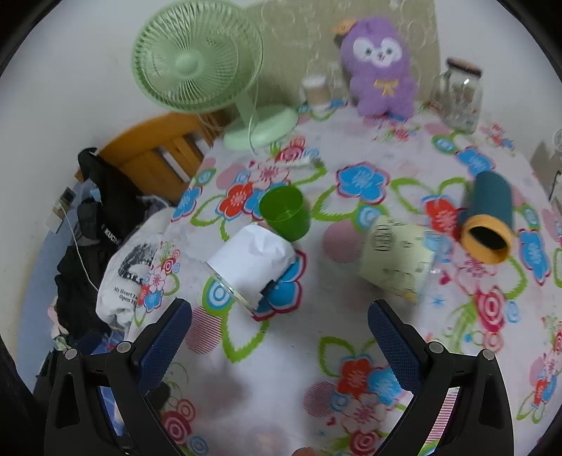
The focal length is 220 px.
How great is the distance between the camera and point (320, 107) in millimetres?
410

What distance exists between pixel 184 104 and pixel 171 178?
520 mm

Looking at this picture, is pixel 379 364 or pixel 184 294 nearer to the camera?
pixel 379 364

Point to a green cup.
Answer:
(286, 212)

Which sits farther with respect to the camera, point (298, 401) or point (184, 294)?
point (184, 294)

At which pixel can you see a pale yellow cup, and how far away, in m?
(400, 261), 0.146 m

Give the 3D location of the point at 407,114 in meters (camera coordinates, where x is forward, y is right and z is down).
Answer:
(0.314, 0.250, -0.245)

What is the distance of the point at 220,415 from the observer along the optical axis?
17.1 cm

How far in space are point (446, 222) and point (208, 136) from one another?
22.93 inches

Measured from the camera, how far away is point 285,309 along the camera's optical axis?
0.218m

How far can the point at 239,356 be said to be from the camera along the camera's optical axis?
20.4 cm

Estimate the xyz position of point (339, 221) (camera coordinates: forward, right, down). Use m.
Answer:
(0.253, 0.072, -0.023)

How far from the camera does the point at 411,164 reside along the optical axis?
263 mm

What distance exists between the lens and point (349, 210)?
25.6 centimetres

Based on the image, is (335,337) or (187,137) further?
(187,137)

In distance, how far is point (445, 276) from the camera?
0.575 feet

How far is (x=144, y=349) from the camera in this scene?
0.064 meters

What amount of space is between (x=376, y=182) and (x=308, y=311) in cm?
19.0

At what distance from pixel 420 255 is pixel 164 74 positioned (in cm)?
39.9
